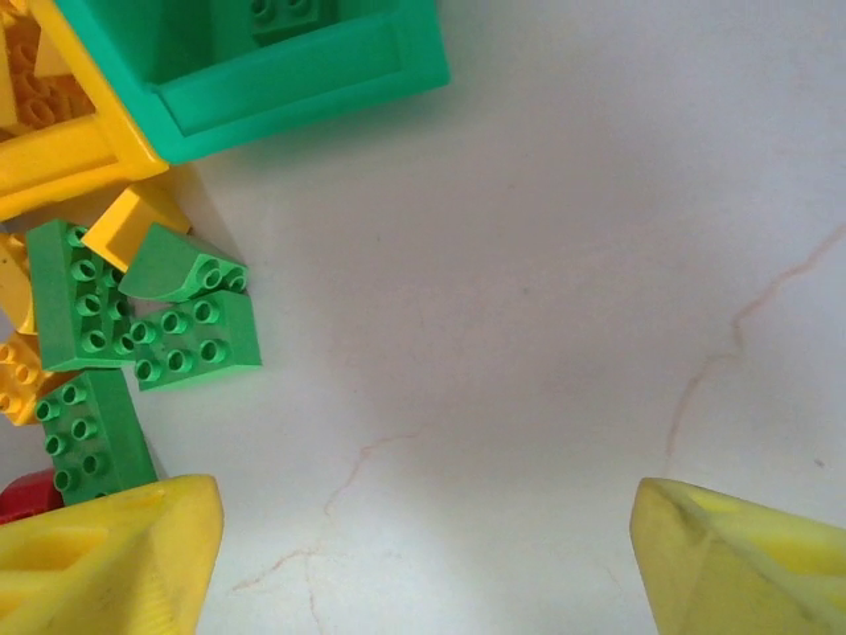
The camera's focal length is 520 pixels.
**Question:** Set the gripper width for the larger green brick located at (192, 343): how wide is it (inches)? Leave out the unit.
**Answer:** 1.3

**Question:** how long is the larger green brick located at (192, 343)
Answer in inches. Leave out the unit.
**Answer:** 2.0

